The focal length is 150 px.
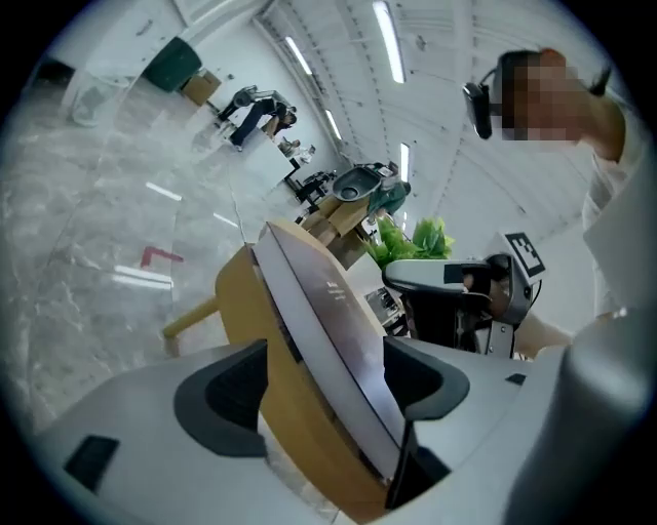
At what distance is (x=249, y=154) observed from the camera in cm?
203.3

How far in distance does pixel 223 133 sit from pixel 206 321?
10.765ft

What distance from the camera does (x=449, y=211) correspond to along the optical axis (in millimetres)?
2904

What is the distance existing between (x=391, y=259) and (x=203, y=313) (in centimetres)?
44.3

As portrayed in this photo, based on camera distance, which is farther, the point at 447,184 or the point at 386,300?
the point at 386,300

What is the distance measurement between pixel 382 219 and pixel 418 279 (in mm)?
303

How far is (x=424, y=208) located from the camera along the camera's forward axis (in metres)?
3.698

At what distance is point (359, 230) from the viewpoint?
1.687m

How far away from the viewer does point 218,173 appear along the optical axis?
109.6cm

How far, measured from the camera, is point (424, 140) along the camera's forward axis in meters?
2.143

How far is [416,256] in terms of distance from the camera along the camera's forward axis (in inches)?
14.30

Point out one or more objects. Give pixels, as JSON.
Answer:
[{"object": "dark brown flat book", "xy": [329, 309]}, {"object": "round light-wood counter", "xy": [241, 339]}]

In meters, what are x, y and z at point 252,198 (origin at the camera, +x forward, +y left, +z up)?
(1.466, 0.792, 0.686)

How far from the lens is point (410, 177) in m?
3.429

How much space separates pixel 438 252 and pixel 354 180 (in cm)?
117.7

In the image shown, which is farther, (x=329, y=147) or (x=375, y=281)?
(x=329, y=147)

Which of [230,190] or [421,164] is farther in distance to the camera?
[421,164]

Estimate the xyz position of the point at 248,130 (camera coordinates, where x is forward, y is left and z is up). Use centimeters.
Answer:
(210.1, 141.2, 239.1)
